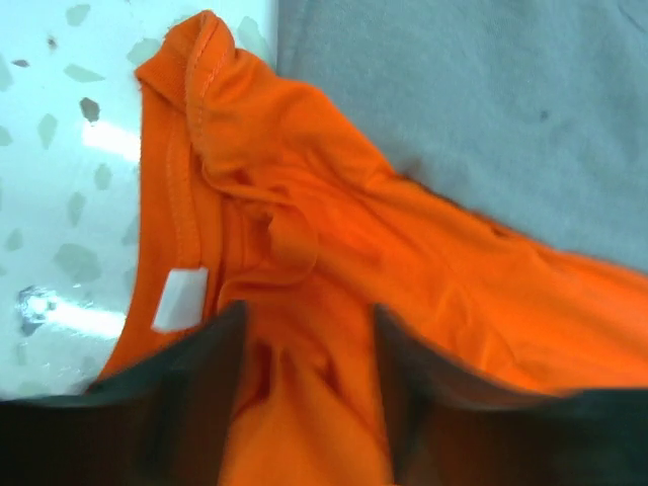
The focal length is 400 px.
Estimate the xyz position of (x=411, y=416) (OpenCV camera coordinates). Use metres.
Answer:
(0.015, 0.032, 0.073)

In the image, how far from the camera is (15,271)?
169mm

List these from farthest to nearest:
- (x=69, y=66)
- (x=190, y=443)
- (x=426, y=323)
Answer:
1. (x=426, y=323)
2. (x=69, y=66)
3. (x=190, y=443)

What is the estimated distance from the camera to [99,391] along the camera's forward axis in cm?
7.0

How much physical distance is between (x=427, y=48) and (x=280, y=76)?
7.4 cm

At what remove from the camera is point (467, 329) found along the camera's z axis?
0.714 feet

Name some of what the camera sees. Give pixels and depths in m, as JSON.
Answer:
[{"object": "collar", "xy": [187, 152], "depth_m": 0.173}]

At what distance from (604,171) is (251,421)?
244 mm

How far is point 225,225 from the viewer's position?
0.188 metres

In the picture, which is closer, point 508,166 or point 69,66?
point 69,66

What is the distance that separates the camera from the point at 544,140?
0.222 metres

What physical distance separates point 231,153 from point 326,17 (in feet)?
0.248

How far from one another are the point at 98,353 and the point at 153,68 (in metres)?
0.131

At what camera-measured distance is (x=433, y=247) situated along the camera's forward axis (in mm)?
209

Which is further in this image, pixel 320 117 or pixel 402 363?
pixel 320 117

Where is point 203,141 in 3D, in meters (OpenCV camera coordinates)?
(-0.051, -0.042, 0.159)

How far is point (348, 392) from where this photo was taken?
19.5 centimetres

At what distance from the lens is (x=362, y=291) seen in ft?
0.639
